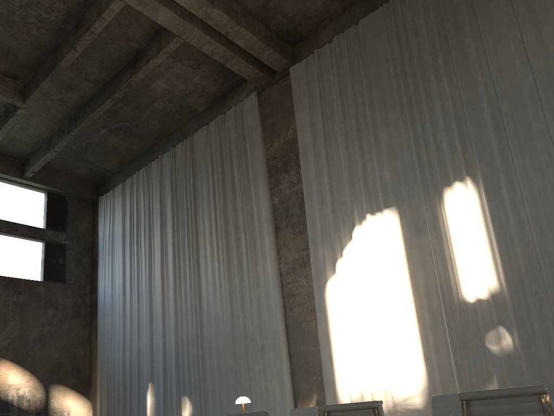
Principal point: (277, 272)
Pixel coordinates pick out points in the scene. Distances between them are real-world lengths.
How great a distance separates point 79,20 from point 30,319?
28.7 feet

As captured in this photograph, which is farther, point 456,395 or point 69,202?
point 69,202

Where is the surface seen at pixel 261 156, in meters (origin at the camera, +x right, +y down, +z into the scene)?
(-0.37, -2.78, 11.38)

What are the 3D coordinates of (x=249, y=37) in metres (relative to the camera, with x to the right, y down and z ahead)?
(-0.61, -5.09, 10.33)

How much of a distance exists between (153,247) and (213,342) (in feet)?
12.9

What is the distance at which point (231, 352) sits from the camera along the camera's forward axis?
431 inches

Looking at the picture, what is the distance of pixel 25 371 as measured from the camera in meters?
14.0

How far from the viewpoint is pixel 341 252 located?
9452 millimetres

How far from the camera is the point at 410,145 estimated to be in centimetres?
877

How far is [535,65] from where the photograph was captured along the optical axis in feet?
24.4

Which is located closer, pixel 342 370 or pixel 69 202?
pixel 342 370

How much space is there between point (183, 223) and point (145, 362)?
4.02 metres

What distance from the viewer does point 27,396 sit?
1390cm

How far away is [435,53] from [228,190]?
18.6 feet

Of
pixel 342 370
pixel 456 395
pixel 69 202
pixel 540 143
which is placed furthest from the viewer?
pixel 69 202

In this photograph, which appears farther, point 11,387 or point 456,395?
point 11,387

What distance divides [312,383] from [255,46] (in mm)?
7429

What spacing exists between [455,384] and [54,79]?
35.2 feet

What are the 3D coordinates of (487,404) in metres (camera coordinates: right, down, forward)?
(1.06, 0.67, 2.40)

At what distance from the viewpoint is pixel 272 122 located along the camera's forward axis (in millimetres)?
11544

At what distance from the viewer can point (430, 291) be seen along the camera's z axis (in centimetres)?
806

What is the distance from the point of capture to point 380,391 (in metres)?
8.44

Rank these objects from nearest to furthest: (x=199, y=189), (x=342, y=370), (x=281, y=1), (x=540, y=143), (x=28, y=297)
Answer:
(x=540, y=143)
(x=342, y=370)
(x=281, y=1)
(x=199, y=189)
(x=28, y=297)
